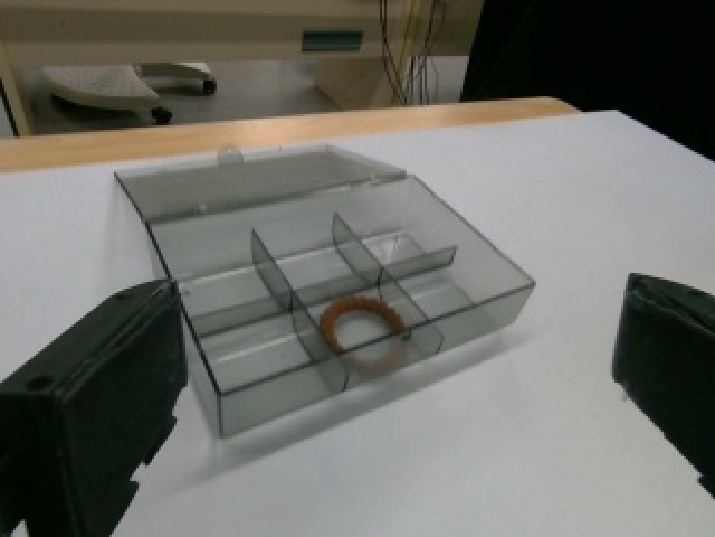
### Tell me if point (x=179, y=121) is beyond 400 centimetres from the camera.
no

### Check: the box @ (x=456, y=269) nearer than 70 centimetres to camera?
yes

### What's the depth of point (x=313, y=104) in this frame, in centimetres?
The z-distance from the camera to point (x=313, y=104) is 203.9 centimetres.

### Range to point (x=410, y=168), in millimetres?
Relative to the camera, point (x=410, y=168) sits at a depth of 443 millimetres.

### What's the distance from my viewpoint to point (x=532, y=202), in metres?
In this image, the depth of point (x=532, y=202) is roughly 0.436 metres.

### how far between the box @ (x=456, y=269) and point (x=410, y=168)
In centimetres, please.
The vector from the box @ (x=456, y=269) to point (x=410, y=168) has a length of 15.1 centimetres.

